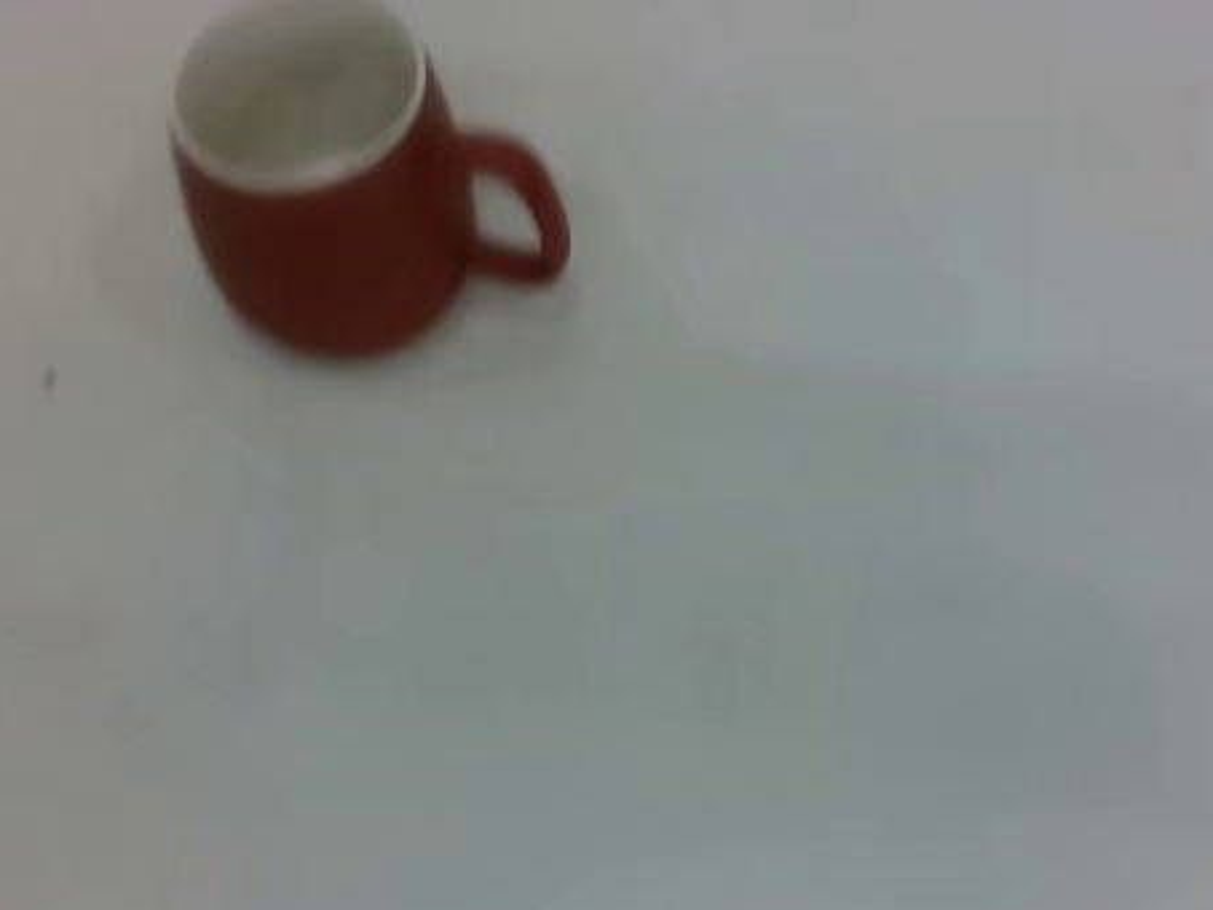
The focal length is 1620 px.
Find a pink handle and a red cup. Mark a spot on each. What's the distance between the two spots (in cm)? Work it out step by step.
Pink handle: at (491, 153), depth ≈ 53.3 cm
Red cup: at (354, 175), depth ≈ 48.5 cm
Gap across the image ≈ 4.2 cm
Depth gap = 53.3 − 48.5 = 4.8 cm
Total distance = √(gap across the image² + depth gap²) = √(4.2² + 4.8²) = 6.4 cm
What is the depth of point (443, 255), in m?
0.54
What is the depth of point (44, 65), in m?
0.62
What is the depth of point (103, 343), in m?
0.57
